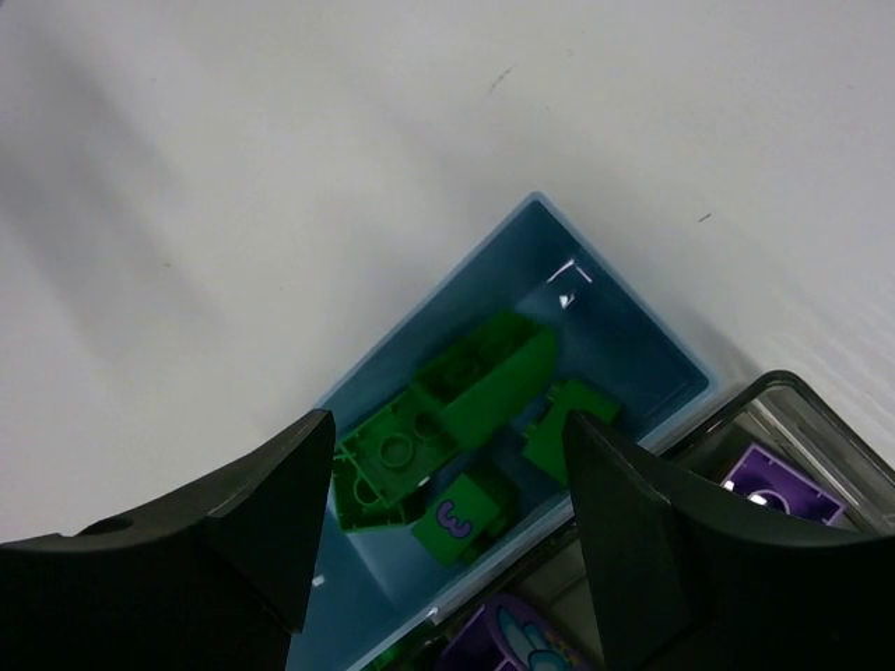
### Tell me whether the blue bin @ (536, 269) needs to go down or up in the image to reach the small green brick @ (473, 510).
Down.

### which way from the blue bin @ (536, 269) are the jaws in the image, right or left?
Left.

